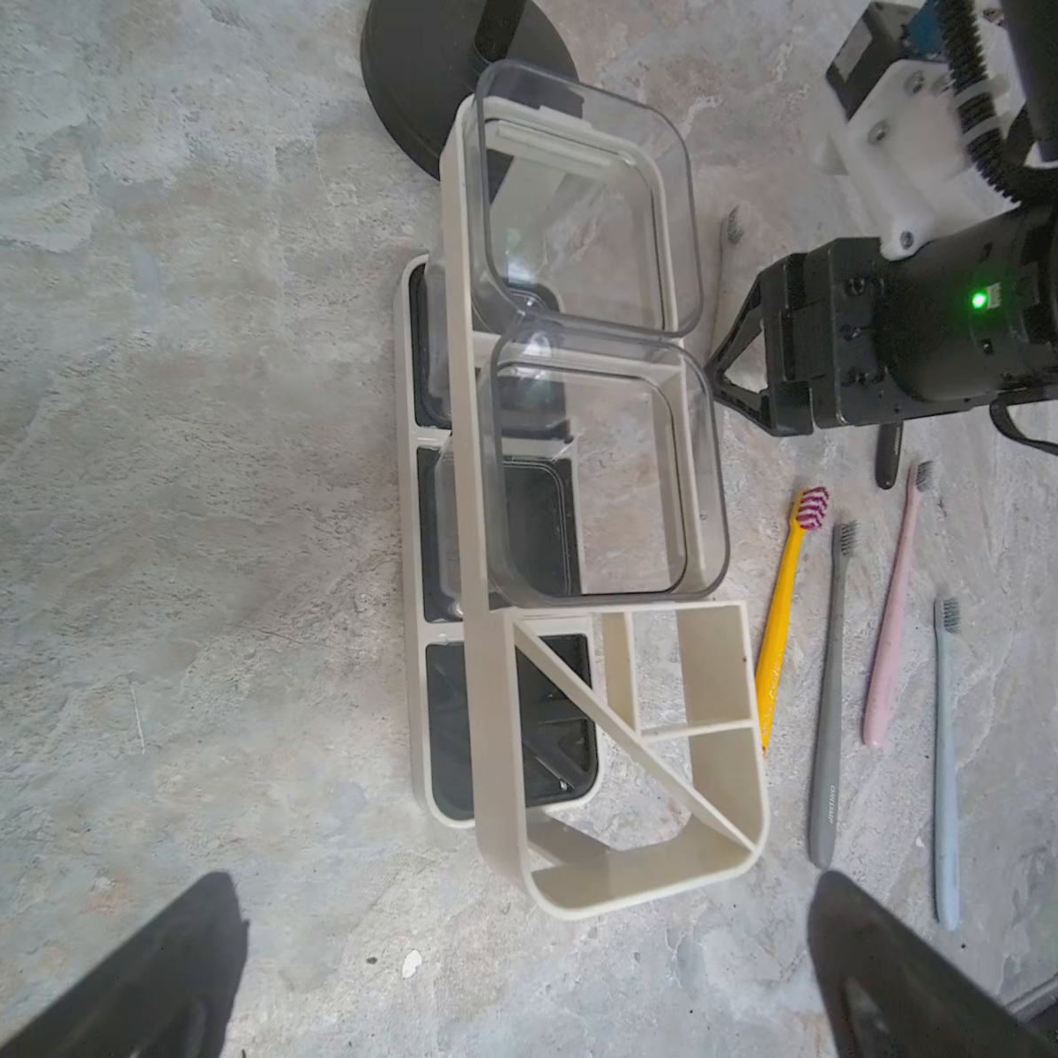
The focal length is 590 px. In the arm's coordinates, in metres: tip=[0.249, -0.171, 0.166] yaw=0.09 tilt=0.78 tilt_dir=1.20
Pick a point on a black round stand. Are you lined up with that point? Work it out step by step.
Black round stand: at (431, 46)
Where the gripper would land if it went straight down: (372, 772)
Gap right in the image: about 0.008 m
Gap up in the image: about 0.304 m
Image right, in the arm's axes = (cos(yaw), sin(yaw)) = (cos(0.09), sin(0.09)) = (0.996, 0.090)
Image up, in the arm's axes = (-sin(yaw), cos(yaw)) = (-0.090, 0.996)
Move = gap right * image right + gap up * image up = 0.008 * (0.996, 0.090) + 0.304 * (-0.090, 0.996) = (-0.019, 0.304) m
New position = tip + move = (0.249, -0.171) + (-0.019, 0.304) = (0.230, 0.133) m
Length of the move = sqrt((-0.019)^2 + 0.304^2) = 0.305 m
Lined up (within 0.02 m)? 0.305 >= 0.02, so no
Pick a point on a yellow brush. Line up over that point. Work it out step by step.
Yellow brush: at (813, 501)
Where the gripper would land if it went straight down: (372, 772)
Gap right in the image: about 0.241 m
Gap up in the image: about 0.128 m
Image right, in the arm's axes = (cos(yaw), sin(yaw)) = (cos(0.09), sin(0.09)) = (0.996, 0.090)
Image up, in the arm's axes = (-sin(yaw), cos(yaw)) = (-0.090, 0.996)
Move = gap right * image right + gap up * image up = 0.241 * (0.996, 0.090) + 0.128 * (-0.090, 0.996) = (0.229, 0.149) m
New position = tip + move = (0.249, -0.171) + (0.229, 0.149) = (0.478, -0.022) m
Length of the move = sqrt(0.229^2 + 0.149^2) = 0.273 m
Lined up already (within 0.02 m)? 0.273 >= 0.02, so no
